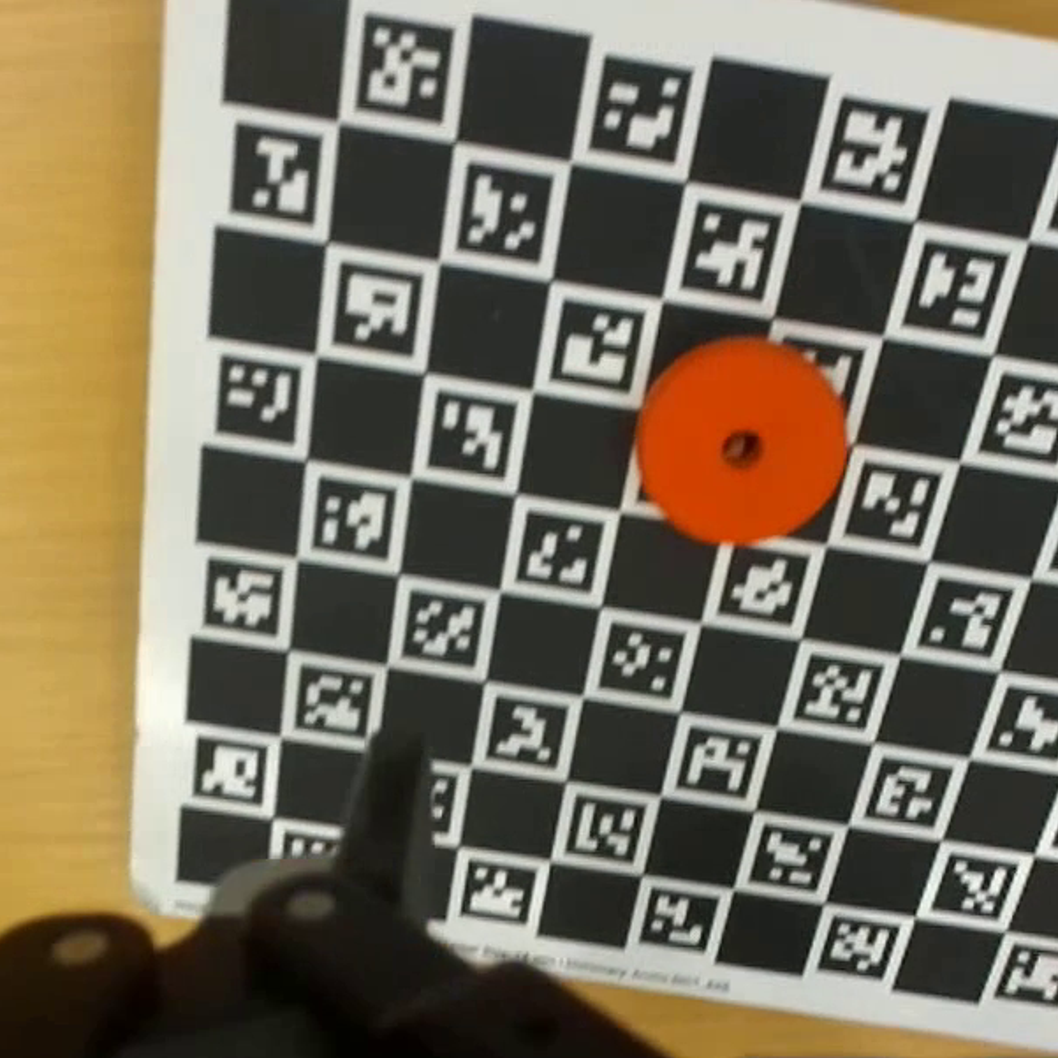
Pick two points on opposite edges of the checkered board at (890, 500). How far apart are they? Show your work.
Actual size ~ 20.1 cm
Edges: (813, 1011), (962, 29)
Size in pixels = sqrt((962 - 813)**2 + (1011 - 29)**2) = 993 px
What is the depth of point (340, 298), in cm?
23.2
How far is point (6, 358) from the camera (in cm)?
25.2
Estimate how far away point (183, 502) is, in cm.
24.9
